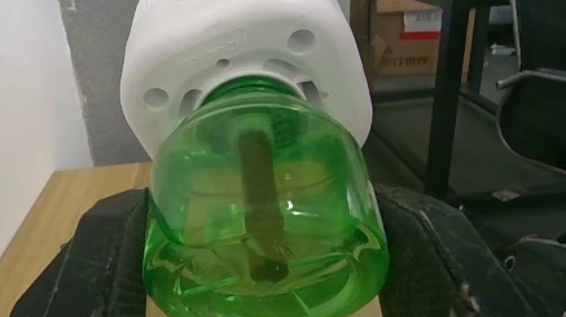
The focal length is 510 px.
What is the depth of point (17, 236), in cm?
46.6
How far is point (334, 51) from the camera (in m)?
0.106
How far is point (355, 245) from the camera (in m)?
0.083
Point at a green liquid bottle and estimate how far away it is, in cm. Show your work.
Location: (267, 245)
Edges: (149, 205), (376, 205)
Apparent size = 376 − 149 = 227 px
Actual size ≈ 3.9 cm
Distance from the camera = focal length × actual size / apparent size = 510 × 3.9 / 227 = 8.8 cm
